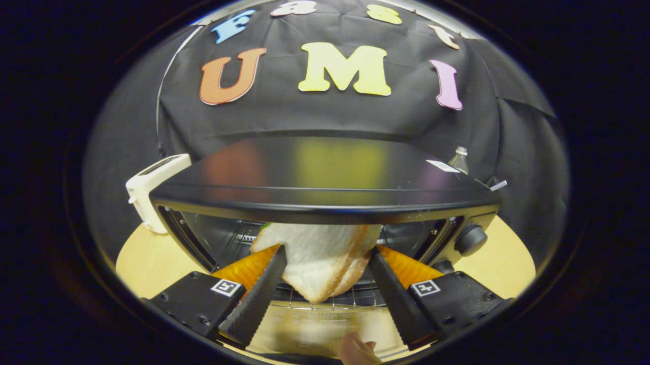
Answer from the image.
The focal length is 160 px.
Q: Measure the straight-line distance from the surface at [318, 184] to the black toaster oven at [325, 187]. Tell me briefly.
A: Straight line: 0.6 centimetres.
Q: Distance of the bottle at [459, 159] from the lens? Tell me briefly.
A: I'd say 29.2 centimetres.
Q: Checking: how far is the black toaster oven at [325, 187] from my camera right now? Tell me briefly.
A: Somewhere near 10.0 centimetres.
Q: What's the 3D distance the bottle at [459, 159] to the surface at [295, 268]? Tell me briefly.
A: Best guess: 41.1 centimetres.
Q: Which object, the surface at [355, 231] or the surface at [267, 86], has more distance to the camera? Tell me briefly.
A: The surface at [267, 86].
